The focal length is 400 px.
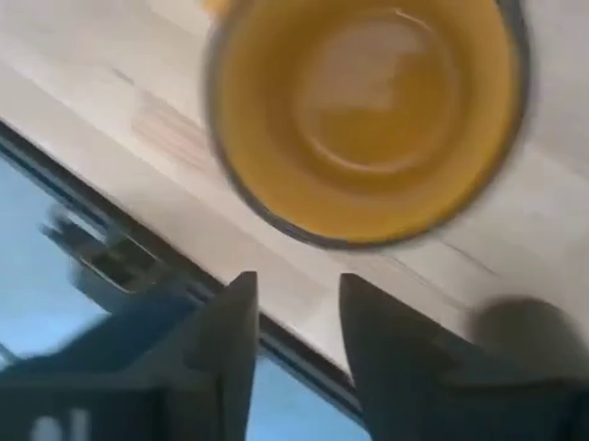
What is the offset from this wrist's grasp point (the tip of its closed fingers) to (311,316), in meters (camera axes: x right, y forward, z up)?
(0.008, 0.165, -0.047)

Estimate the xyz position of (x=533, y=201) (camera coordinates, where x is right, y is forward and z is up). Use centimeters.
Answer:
(12.5, 21.7, 1.0)

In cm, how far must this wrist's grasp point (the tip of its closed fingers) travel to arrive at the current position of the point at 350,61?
14.5

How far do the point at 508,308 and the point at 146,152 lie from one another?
0.822 feet

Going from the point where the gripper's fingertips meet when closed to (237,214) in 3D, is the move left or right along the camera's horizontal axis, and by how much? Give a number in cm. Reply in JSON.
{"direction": "left", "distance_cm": 4.2}

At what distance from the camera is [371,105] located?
21.3 centimetres

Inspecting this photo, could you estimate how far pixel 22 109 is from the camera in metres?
0.294

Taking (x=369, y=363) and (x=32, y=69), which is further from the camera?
(x=32, y=69)

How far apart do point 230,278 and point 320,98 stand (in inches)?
5.59

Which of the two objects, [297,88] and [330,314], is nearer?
[297,88]

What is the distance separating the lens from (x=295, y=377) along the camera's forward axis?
28.5 centimetres

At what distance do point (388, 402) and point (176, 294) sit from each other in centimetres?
22.7

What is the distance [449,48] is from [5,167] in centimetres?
34.0

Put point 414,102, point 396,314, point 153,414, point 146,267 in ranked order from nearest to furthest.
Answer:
point 153,414, point 396,314, point 414,102, point 146,267

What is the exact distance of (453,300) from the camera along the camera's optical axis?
0.246 meters

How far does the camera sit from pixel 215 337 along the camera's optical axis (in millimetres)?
65

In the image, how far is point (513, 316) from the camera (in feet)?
0.758

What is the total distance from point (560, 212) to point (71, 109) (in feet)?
1.043

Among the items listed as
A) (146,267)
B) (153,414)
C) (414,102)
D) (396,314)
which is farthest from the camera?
(146,267)

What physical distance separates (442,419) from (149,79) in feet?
0.839

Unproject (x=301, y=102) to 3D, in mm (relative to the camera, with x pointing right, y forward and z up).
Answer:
(3, 217, 64)

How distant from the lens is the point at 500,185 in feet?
0.719

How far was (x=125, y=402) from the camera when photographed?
1.26 inches

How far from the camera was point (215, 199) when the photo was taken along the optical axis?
268 millimetres

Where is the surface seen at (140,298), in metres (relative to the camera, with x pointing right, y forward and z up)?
(-0.100, 0.252, -0.051)

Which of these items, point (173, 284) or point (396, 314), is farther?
point (173, 284)

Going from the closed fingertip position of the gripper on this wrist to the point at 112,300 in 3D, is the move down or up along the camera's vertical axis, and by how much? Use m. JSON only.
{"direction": "down", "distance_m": 0.033}
